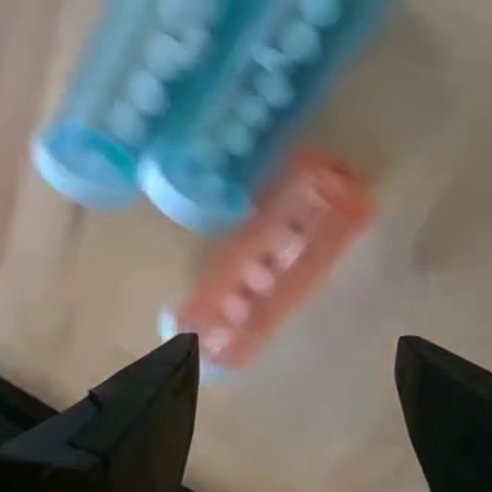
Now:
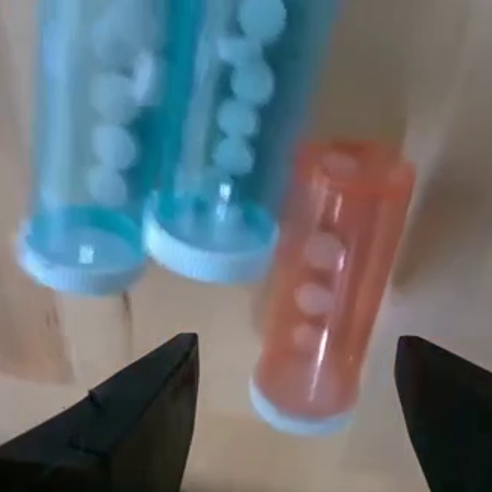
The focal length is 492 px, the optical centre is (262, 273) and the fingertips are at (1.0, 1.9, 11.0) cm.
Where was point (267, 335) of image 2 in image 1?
[199, 286]
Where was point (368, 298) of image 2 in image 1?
[298, 291]
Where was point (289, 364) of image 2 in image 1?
[209, 319]
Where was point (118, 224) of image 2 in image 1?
[117, 155]
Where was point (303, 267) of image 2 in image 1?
[256, 246]
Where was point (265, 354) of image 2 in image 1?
[191, 301]
